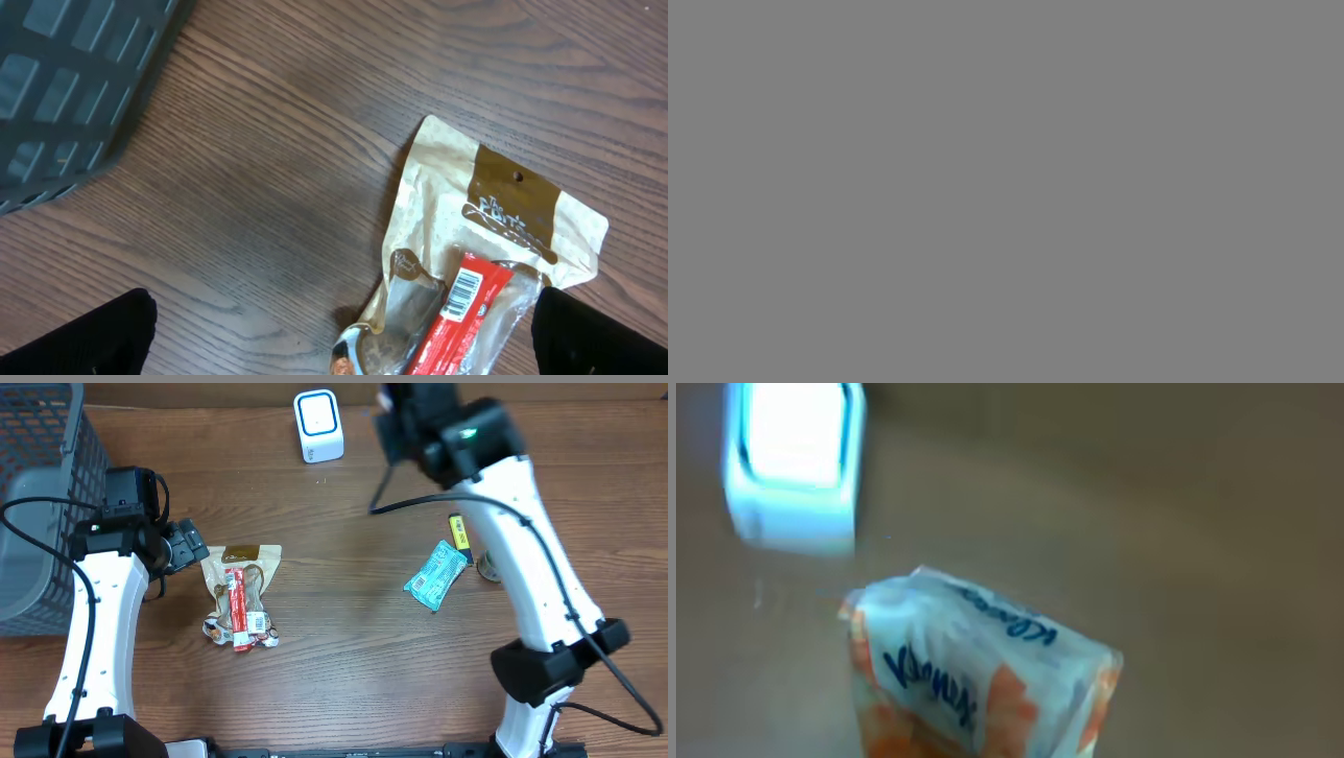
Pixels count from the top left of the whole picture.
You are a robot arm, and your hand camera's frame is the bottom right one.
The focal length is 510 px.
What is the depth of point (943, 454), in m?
0.46
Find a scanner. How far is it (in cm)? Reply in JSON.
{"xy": [794, 438], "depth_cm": 35.5}
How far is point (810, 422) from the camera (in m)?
0.36
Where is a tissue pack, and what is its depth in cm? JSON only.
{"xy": [971, 714], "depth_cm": 9.3}
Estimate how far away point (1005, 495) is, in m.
0.46
